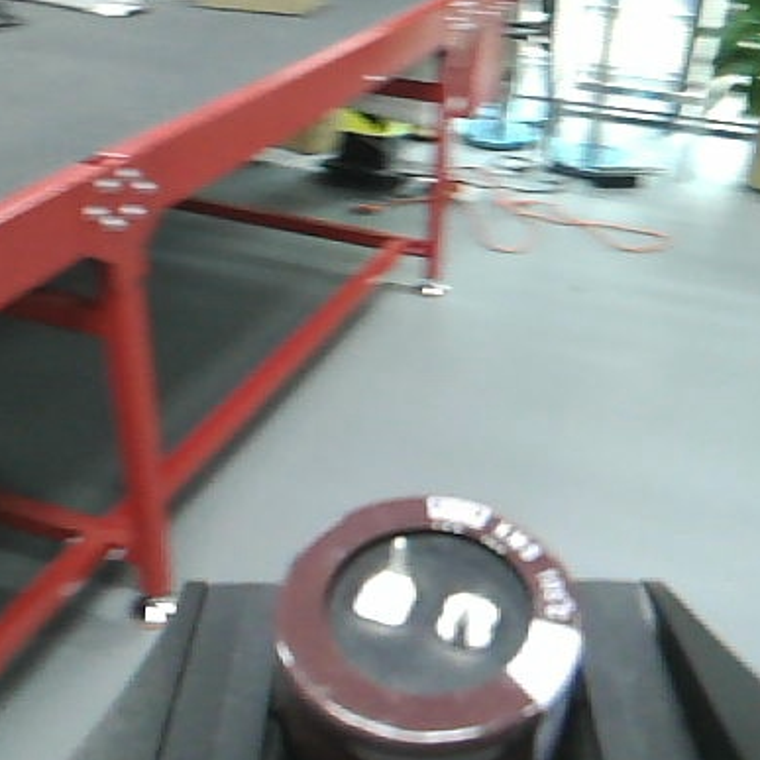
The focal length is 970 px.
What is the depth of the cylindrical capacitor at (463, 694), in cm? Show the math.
Actual span ≈ 2.7 cm
Endpoints: (279, 694), (568, 694)
Apparent span = 568 − 279 = 289 px
Distance = focal length × actual span / apparent span = 970 × 2.7 / 289 = 9.1 cm
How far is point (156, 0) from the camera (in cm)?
205.3
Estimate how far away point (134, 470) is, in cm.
143.3
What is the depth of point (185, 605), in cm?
10.8
